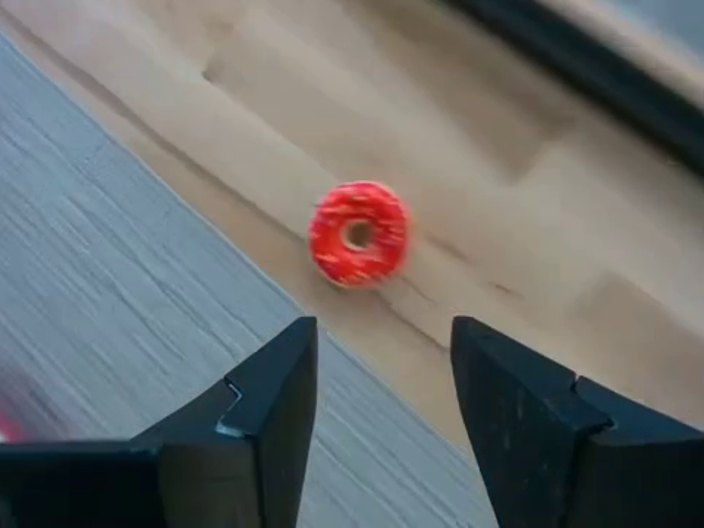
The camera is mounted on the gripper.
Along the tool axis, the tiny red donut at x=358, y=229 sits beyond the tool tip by 10.9 cm.
